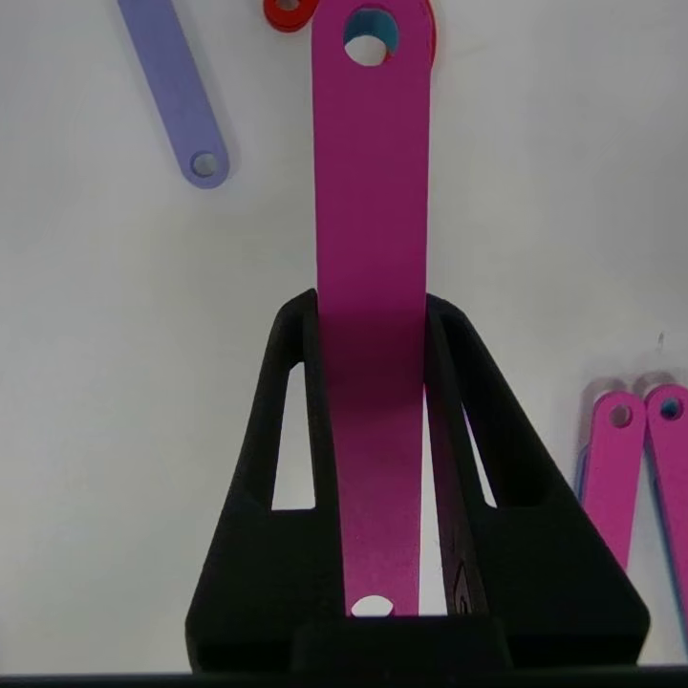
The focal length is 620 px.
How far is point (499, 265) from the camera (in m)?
0.240
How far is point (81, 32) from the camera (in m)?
0.231
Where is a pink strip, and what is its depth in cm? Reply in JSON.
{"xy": [372, 192], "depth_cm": 11.4}
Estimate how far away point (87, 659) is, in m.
0.253
